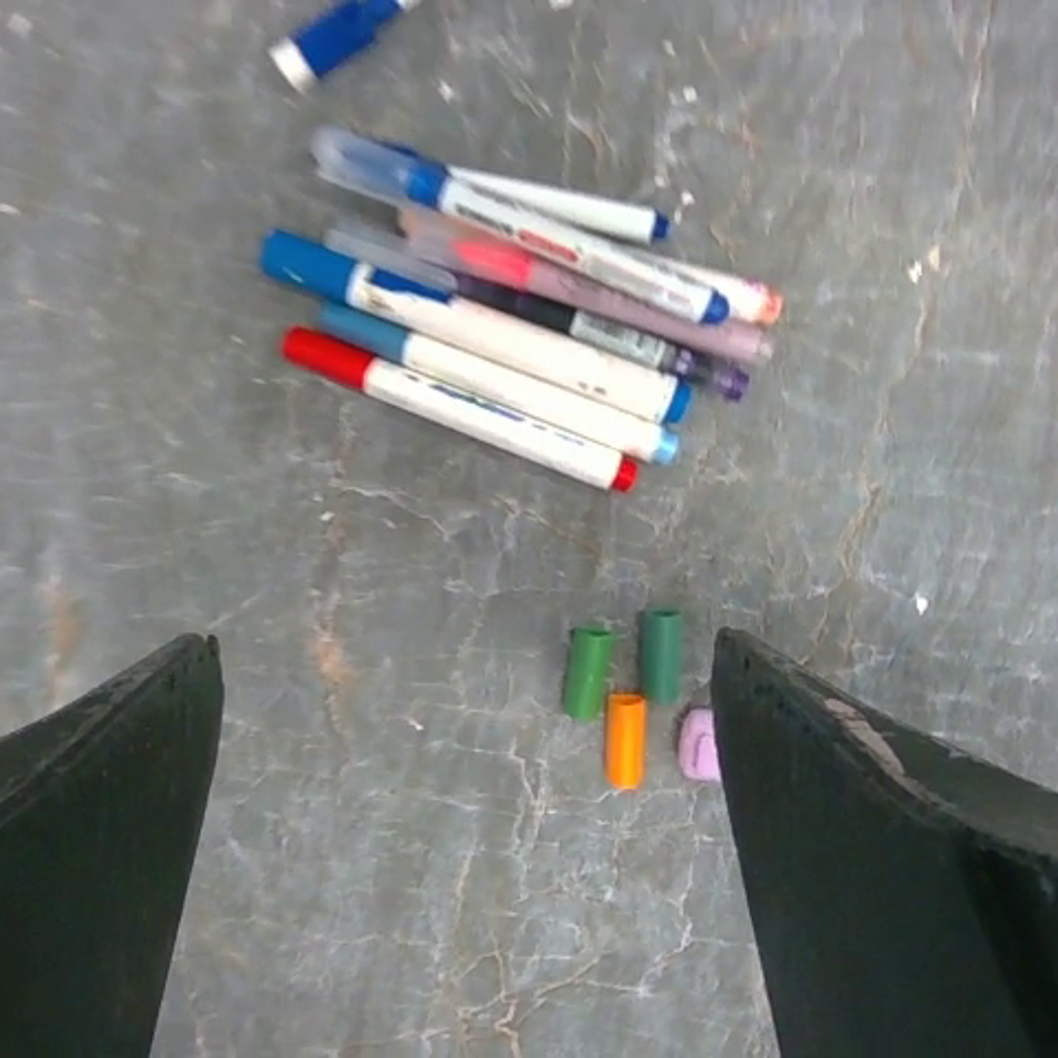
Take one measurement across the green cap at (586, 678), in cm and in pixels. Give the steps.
Actual span ≈ 3.2 cm
Edges: (582, 720), (592, 628)
Span in the image = sqrt((592 - 582)^2 + (720 - 628)^2) = 93 px
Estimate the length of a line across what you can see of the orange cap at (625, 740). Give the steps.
Actual span ≈ 3.3 cm
Edges: (625, 693), (625, 787)
Span in the image = 787 - 693 = 94 px
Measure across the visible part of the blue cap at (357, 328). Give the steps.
Actual span ≈ 2.9 cm
Edges: (321, 314), (405, 348)
Span in the image = sqrt((405 - 321)^2 + (348 - 314)^2) = 91 px
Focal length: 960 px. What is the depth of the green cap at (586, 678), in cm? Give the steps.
Depth = focal length * actual span / span in the image = 960 * 3.2 / 93 = 33.0 cm
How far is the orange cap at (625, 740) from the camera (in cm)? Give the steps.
Depth = focal length * actual span / span in the image = 960 * 3.3 / 94 = 33.7 cm
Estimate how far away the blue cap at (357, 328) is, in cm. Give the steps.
Depth = focal length * actual span / span in the image = 960 * 2.9 / 91 = 30.6 cm
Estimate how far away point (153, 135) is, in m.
0.315
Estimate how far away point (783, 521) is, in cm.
31.2
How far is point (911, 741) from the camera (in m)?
0.099
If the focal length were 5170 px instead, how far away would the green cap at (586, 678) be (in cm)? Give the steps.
Depth = focal length * actual span / span in the image = 5170 * 3.2 / 93 = 177.9 cm
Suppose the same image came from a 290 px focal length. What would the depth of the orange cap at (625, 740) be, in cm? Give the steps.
Depth = focal length * actual span / span in the image = 290 * 3.3 / 94 = 10.2 cm
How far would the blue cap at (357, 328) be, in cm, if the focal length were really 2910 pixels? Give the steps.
Depth = focal length * actual span / span in the image = 2910 * 2.9 / 91 = 92.7 cm
